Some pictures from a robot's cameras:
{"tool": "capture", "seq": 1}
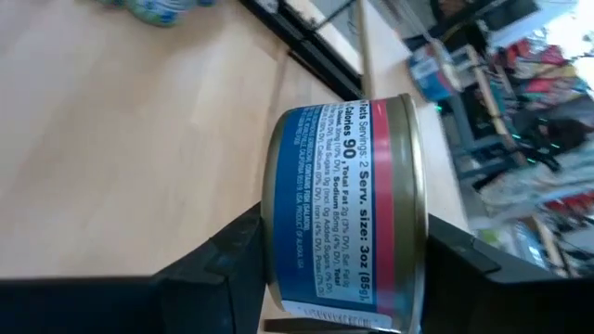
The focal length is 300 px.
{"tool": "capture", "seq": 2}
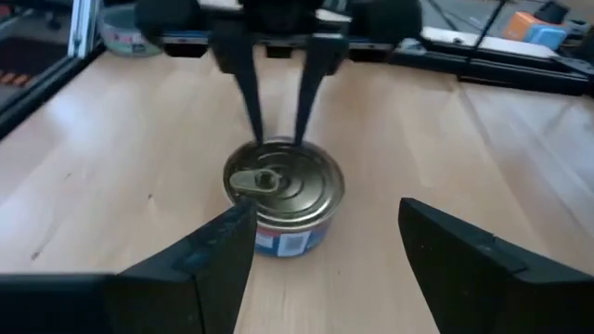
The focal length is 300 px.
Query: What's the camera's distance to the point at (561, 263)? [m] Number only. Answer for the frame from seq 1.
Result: 2.291
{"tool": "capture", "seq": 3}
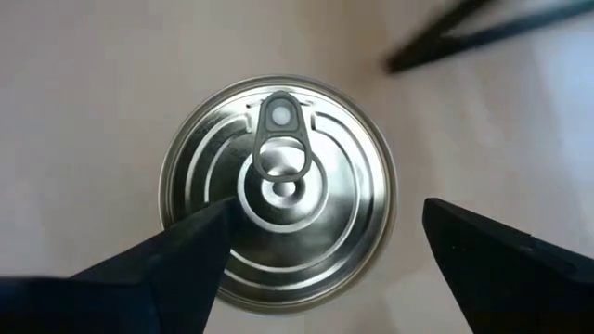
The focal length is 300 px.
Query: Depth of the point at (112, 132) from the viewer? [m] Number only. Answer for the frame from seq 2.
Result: 0.276
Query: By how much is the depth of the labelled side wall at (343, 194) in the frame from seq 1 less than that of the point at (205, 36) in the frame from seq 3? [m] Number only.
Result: 0.038
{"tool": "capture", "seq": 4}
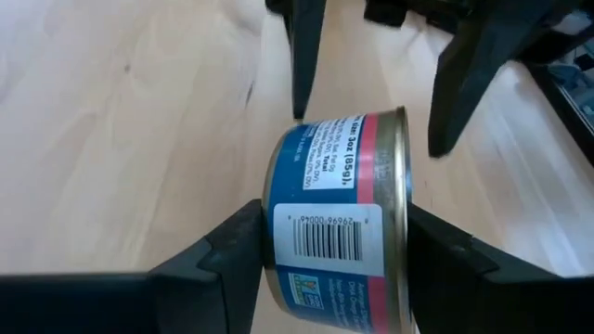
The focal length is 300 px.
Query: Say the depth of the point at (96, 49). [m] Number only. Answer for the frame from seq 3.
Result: 0.109
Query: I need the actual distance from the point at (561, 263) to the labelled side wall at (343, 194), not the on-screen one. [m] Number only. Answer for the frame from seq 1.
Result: 3.059
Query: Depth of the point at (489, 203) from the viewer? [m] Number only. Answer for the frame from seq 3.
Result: 0.145
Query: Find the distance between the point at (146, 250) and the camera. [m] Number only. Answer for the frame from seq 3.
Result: 0.068
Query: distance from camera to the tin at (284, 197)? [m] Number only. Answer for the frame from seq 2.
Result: 0.192
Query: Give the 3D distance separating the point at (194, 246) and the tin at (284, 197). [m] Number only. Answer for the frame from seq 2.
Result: 0.123
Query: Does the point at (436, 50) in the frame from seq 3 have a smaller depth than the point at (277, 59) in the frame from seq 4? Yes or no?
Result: yes
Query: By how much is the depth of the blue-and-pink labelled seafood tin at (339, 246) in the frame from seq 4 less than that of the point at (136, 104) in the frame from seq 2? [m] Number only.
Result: 0.228
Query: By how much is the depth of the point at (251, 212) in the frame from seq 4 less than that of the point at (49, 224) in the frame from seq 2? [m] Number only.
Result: 0.112
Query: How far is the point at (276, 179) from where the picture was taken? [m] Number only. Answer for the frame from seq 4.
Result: 0.095
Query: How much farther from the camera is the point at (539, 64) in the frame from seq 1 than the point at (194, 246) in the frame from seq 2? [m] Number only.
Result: 3.308
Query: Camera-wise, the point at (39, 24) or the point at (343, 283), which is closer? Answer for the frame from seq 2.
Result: point at (343, 283)
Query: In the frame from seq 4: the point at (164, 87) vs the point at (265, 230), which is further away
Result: point at (164, 87)
